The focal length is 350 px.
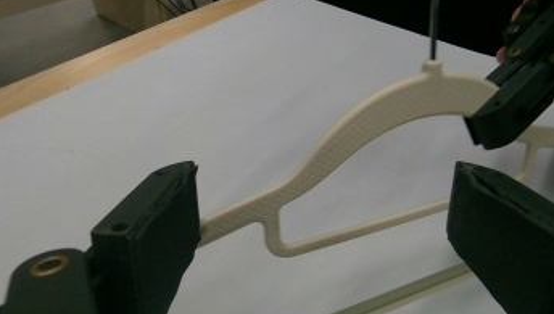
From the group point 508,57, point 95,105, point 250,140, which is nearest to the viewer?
point 508,57

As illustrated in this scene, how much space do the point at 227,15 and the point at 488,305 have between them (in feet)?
1.757

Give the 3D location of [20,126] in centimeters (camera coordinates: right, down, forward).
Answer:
(-25.2, -3.0, 34.9)

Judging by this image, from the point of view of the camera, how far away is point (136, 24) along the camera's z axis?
1.769 meters

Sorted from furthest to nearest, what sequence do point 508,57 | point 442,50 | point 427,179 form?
point 442,50, point 427,179, point 508,57

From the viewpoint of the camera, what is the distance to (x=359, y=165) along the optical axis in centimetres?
31.6

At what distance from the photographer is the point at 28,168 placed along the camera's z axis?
31.0cm

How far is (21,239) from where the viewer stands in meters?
0.259

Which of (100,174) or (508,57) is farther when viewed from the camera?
(100,174)

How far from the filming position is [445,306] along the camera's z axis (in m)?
0.224

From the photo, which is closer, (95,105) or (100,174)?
(100,174)

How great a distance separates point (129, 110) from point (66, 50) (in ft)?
5.270

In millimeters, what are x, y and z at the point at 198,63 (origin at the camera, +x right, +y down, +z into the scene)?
(-96, -116, 437)

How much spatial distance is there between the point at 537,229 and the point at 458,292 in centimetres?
19.5

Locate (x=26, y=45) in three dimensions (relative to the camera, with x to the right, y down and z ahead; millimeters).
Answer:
(-1190, -528, 1693)

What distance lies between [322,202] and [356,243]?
1.76 inches

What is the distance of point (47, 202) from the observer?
0.929 feet

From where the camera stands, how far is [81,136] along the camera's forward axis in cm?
34.0

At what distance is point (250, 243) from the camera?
0.257 meters

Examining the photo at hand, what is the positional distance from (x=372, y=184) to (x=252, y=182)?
0.104 m

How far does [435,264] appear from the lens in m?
0.245

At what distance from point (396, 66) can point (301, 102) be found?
0.146 meters

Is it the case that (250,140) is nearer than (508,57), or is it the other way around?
(508,57)
